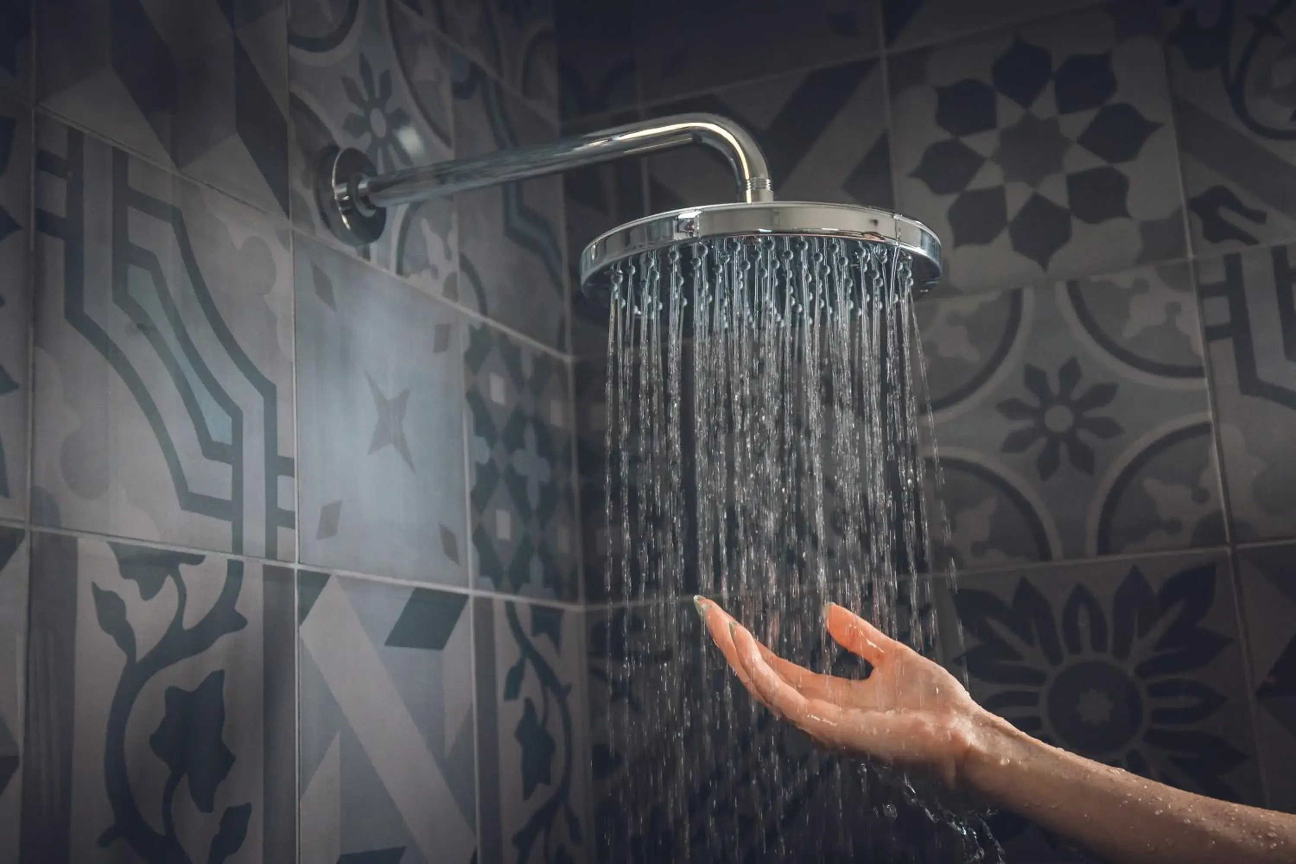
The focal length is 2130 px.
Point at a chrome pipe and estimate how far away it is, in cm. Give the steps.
Pixel: (476, 173)
Opposite edges: (316, 196), (752, 138)
Apparent size = √((752 − 316)² + (196 − 138)²) = 440 px
Actual size ≈ 26.1 cm
Depth = focal length × actual size / apparent size = 2130 × 26.1 / 440 = 126.3 cm
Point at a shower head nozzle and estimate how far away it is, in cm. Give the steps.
Pixel: (757, 230)
Opposite edges: (586, 248), (931, 230)
Apparent size = √((931 − 586)² + (248 − 230)²) = 345 px
Actual size ≈ 18.2 cm
Depth = focal length × actual size / apparent size = 2130 × 18.2 / 345 = 112.4 cm
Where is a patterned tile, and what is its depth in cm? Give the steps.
Pixel: (161, 357)
Opposite edges: (95, 139), (204, 547)
Apparent size = √((204 − 95)² + (547 − 139)²) = 422 px
Actual size ≈ 22.6 cm
Depth = focal length × actual size / apparent size = 2130 × 22.6 / 422 = 114.1 cm
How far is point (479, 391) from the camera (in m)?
1.457
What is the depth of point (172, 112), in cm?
118.2
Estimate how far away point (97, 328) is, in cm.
110.4
